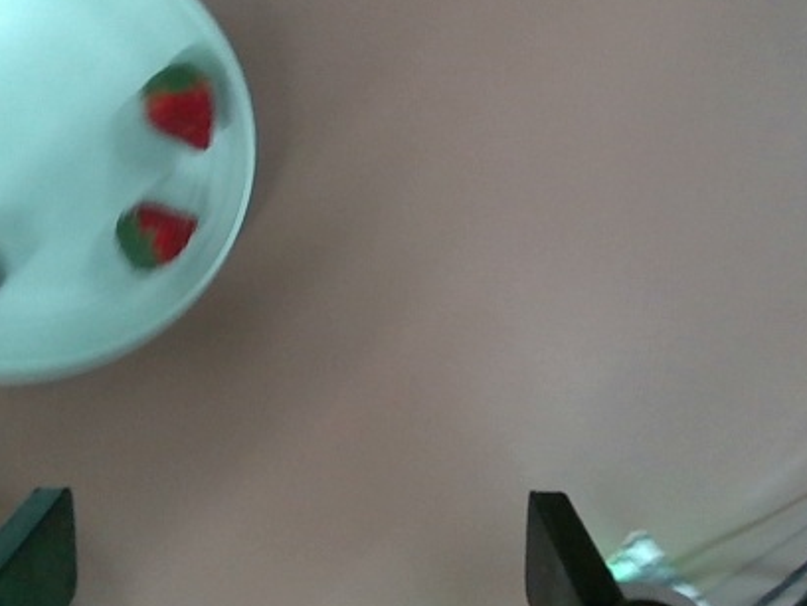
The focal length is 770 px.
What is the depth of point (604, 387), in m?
0.527
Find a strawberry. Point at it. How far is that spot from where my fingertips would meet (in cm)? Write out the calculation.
Where the fingertips would meet: pixel (304, 506), depth ≈ 16.4 cm
Strawberry: pixel (177, 98), depth ≈ 33.3 cm
Forward = object depth − fingertip depth = 33.3 − 16.4 = 16.9 cm
Right of the fingertips ≈ -6.6 cm
Down from the fingertips ≈ -11.4 cm
Distance = √(forward² + right² + down²) = √(16.9² + (-6.6)² + (-11.4)²) = 21.4 cm
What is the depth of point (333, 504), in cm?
47.2
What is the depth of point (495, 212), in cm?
44.3
